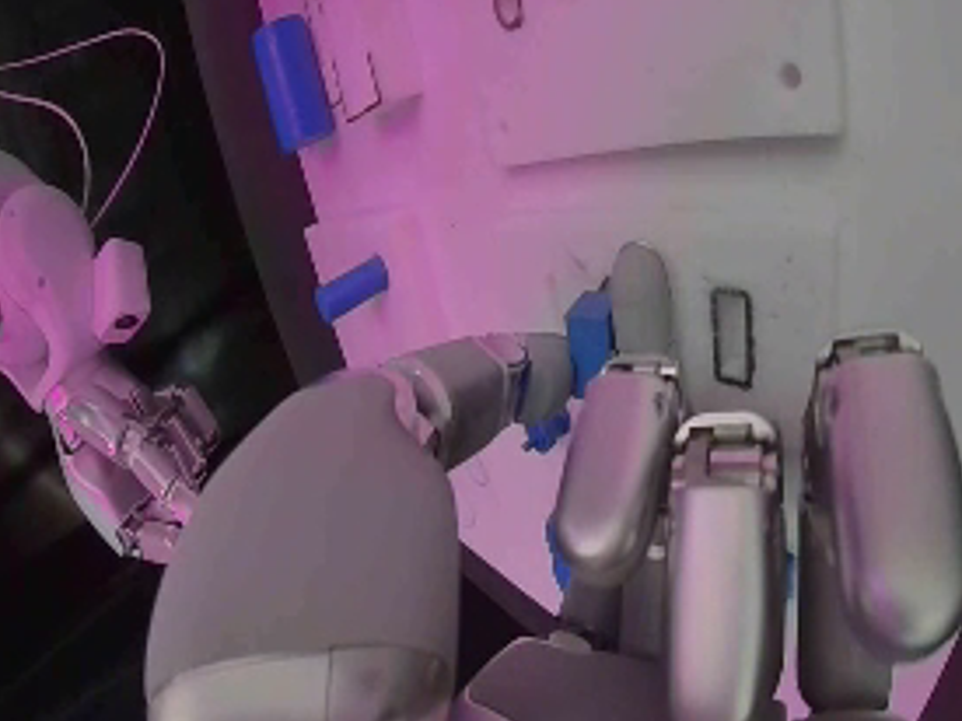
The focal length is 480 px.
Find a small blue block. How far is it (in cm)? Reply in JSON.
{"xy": [292, 75], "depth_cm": 21.4}
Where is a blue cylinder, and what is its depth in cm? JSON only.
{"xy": [369, 281], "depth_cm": 23.6}
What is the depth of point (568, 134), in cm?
13.2
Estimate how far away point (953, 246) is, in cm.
7.8
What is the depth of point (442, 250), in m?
0.216
